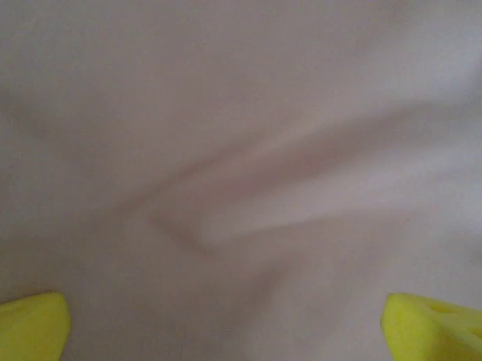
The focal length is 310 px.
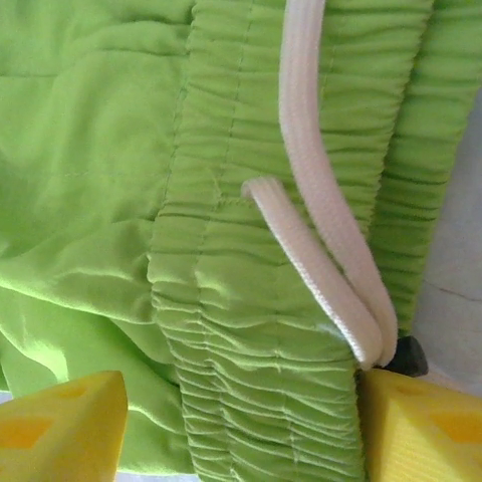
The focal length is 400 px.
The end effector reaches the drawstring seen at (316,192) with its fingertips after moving 1.5 cm right, 4.8 cm up and 0.5 cm forward.
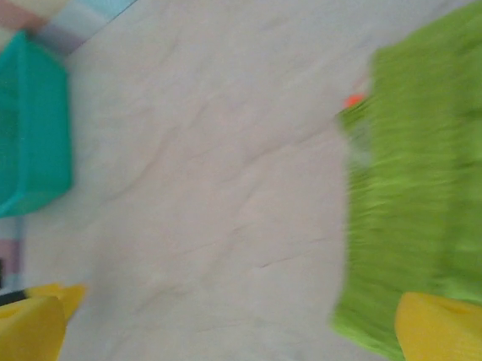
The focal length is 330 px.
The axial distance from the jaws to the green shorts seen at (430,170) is 12.3 cm.
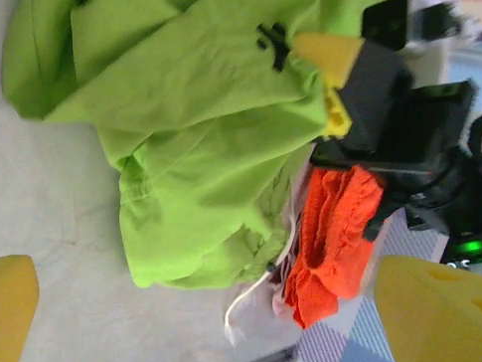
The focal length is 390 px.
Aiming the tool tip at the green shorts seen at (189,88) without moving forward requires 0.8 cm left and 0.0 cm up.
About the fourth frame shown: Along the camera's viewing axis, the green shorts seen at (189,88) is 20.9 cm out.
